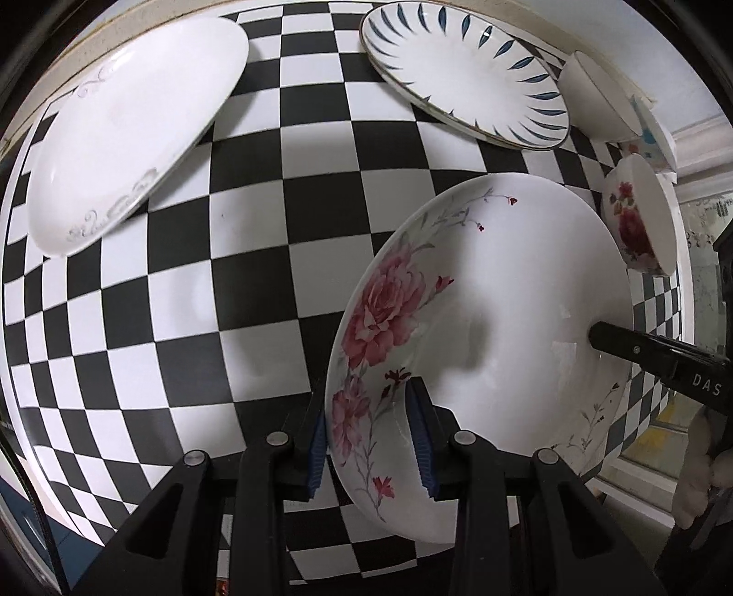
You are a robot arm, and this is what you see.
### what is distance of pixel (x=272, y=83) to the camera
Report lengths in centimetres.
around 14.2 centimetres

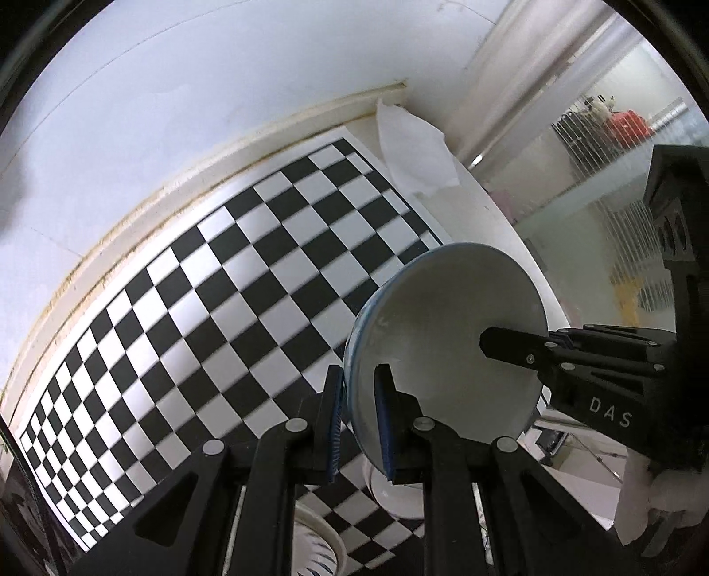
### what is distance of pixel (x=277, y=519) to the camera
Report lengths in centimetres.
around 4.3 centimetres

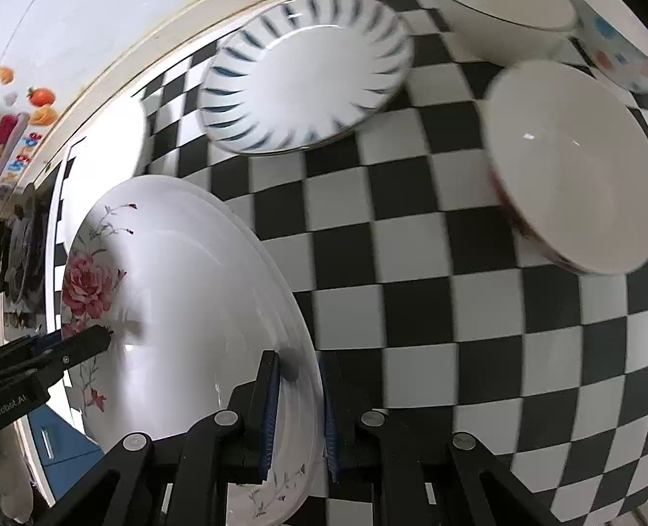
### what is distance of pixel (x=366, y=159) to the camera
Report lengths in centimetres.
around 18.7 centimetres

